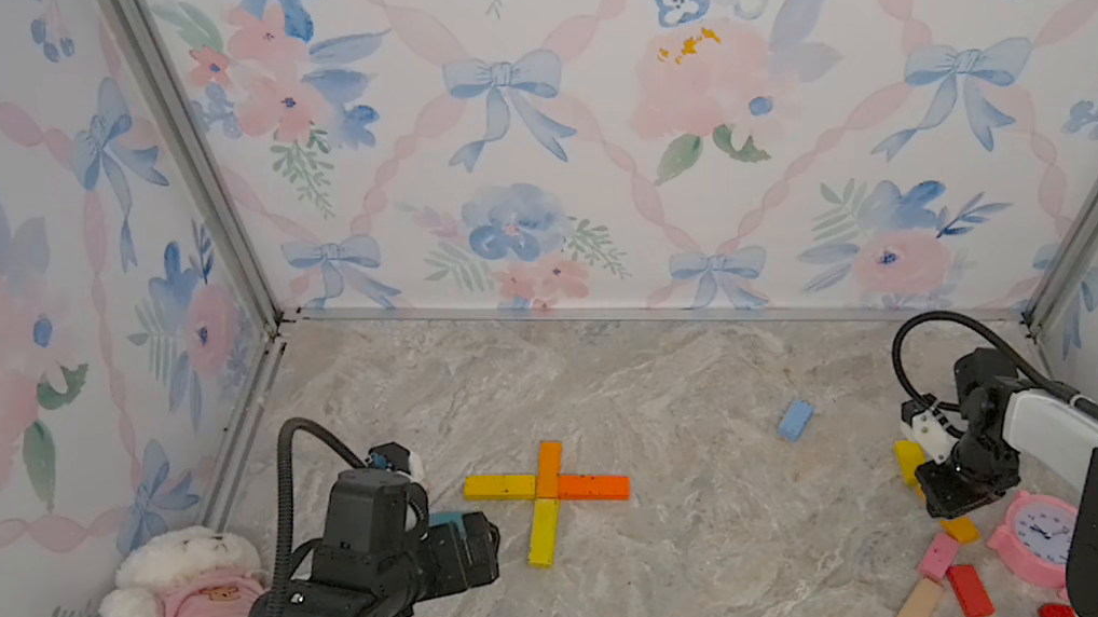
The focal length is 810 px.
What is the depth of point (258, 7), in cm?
89.8
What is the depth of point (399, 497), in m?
0.64
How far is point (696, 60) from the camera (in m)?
0.96
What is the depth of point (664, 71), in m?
0.97
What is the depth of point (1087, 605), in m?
0.58
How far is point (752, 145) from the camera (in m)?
1.05
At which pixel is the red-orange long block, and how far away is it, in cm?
(571, 485), 102.6 cm
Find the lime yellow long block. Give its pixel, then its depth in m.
(545, 521), 0.997 m
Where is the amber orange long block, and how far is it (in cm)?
(552, 466), 105.4 cm
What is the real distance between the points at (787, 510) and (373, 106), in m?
0.72
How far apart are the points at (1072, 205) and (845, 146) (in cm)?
34.1
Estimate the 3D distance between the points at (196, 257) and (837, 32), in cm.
85.8
